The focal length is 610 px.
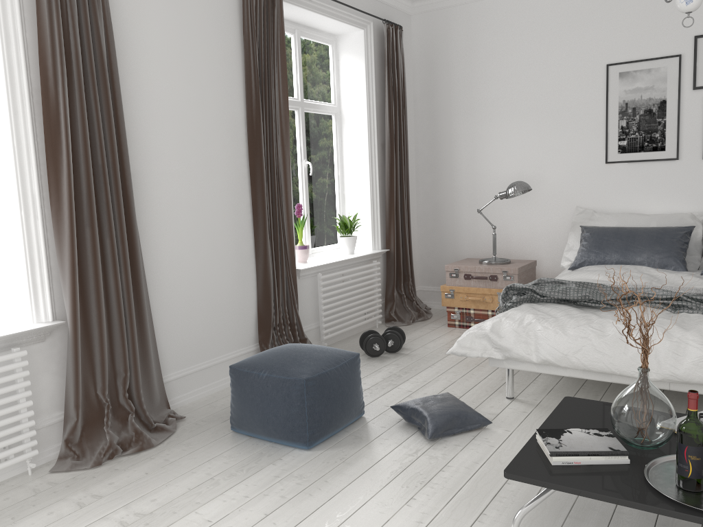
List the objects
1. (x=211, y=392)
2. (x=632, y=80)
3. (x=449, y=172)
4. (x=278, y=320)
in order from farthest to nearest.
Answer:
(x=449, y=172) → (x=632, y=80) → (x=278, y=320) → (x=211, y=392)

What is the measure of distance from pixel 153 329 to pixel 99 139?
107 centimetres

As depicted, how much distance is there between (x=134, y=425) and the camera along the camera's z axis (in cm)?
308

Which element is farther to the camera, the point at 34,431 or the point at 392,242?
the point at 392,242

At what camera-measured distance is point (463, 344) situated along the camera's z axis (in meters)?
3.44

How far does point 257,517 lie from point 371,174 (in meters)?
3.60

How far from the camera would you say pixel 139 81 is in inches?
132

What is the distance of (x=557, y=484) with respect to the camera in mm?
1914

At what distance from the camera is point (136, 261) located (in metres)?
3.22

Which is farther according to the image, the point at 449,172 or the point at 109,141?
the point at 449,172

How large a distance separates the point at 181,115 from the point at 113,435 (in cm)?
183

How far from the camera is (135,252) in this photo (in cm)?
321

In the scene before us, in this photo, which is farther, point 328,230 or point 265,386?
point 328,230

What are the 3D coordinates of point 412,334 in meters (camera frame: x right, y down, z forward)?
(0.51, 0.60, 5.15)

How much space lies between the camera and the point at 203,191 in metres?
3.77

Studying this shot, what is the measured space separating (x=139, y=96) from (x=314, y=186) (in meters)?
2.14

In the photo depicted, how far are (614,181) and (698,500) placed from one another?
12.5ft

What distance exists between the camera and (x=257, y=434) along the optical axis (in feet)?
10.1

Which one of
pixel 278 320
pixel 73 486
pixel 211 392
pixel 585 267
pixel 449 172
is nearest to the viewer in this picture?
pixel 73 486

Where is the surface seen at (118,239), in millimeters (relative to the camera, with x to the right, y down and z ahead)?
(-1185, -124, 3097)

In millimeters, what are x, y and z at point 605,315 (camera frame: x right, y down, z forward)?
(1385, 283, 3323)

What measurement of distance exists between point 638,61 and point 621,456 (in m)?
3.91

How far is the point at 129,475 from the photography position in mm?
2789
